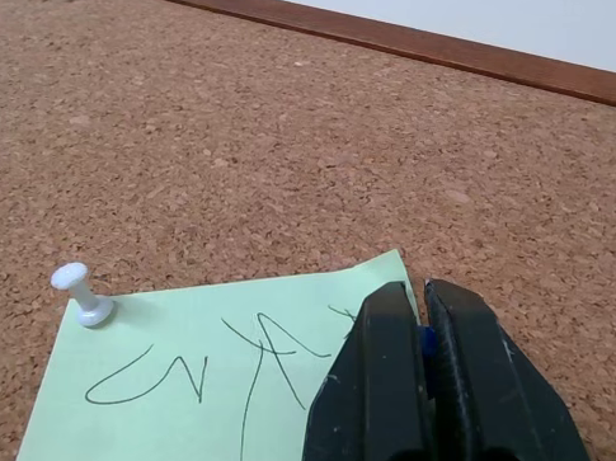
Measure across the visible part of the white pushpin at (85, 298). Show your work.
Physical size: about 1.4 cm
Endpoints: (60, 266), (103, 321)
Size in the image = sqrt((103 - 60)^2 + (321 - 266)^2) = 70 px
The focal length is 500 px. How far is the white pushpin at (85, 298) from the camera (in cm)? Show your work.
Distance = focal length * physical size / size in the image = 500 * 1.4 / 70 = 10.0 cm
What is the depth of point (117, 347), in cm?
10.3
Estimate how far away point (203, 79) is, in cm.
17.3
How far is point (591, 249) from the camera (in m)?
0.120
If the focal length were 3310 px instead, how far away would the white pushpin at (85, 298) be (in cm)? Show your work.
Distance = focal length * physical size / size in the image = 3310 * 1.4 / 70 = 66.2 cm
